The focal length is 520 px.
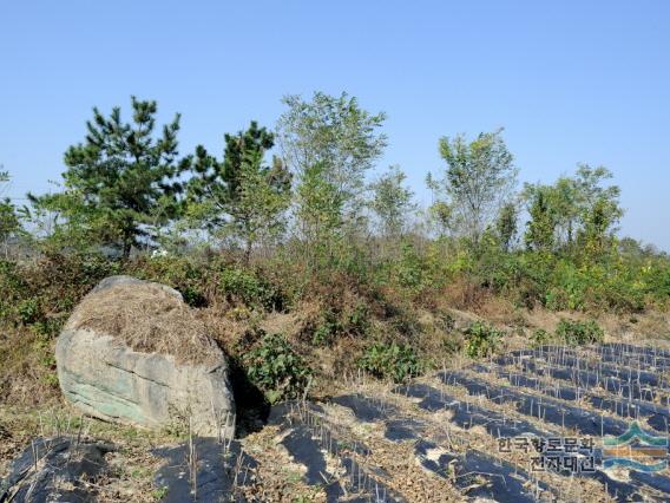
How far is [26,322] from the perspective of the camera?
26.2ft

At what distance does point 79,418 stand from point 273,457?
2.69 metres

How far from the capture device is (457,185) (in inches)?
788

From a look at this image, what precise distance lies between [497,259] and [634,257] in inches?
290

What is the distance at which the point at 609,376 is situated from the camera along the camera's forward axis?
26.8 feet

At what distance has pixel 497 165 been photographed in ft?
64.7

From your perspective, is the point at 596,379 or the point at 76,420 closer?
the point at 76,420

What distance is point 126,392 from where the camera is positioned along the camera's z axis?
6210 millimetres

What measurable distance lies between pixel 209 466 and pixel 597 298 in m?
12.5

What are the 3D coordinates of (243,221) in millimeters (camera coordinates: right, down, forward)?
(-1998, -658, 11375)

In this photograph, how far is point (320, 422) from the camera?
6.06 meters

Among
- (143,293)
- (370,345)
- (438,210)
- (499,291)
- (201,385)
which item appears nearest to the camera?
(201,385)

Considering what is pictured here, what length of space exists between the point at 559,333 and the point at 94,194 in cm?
1612

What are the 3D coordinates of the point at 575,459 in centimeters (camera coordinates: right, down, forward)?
(218, 189, 482)

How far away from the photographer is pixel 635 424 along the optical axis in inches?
237

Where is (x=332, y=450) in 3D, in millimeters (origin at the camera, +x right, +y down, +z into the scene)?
(-31, 1966, 5185)

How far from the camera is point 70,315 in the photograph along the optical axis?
309 inches

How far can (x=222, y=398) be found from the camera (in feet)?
19.0

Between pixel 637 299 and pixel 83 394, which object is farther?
pixel 637 299

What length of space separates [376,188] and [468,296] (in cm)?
622

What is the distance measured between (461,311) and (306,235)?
15.2 feet

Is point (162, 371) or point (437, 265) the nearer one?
point (162, 371)

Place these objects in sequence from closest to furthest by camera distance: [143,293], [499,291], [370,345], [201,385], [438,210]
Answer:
[201,385] → [143,293] → [370,345] → [499,291] → [438,210]
